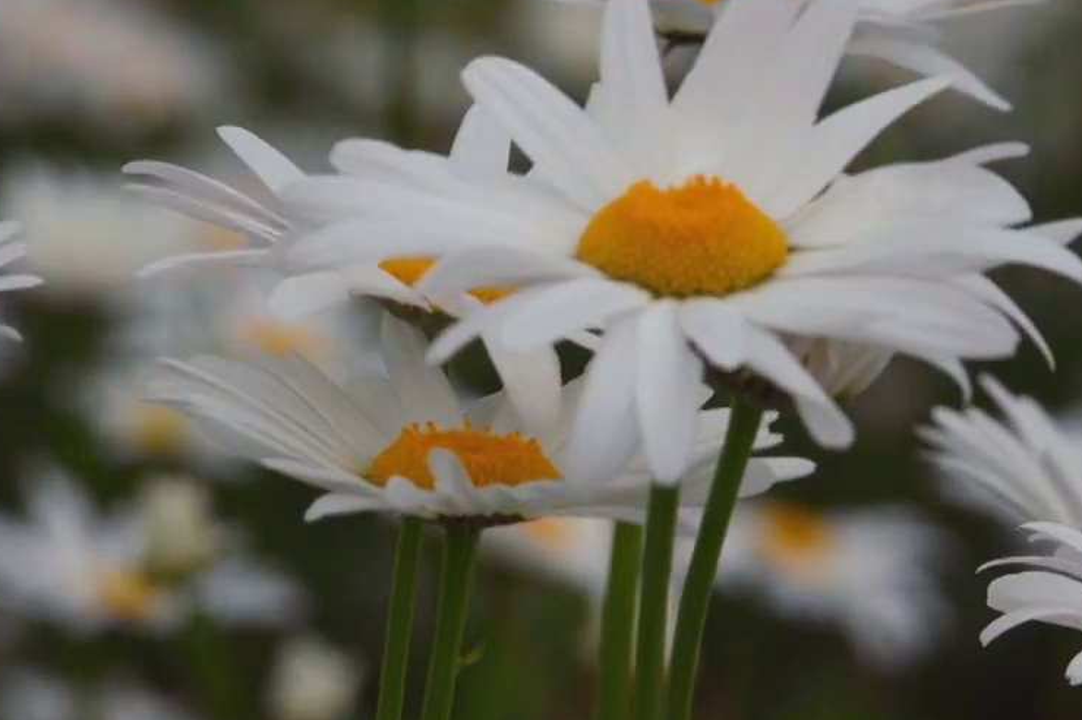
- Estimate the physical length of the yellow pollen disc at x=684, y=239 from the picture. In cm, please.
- 2 cm.
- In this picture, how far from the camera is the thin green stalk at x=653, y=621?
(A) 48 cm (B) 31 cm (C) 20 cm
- B
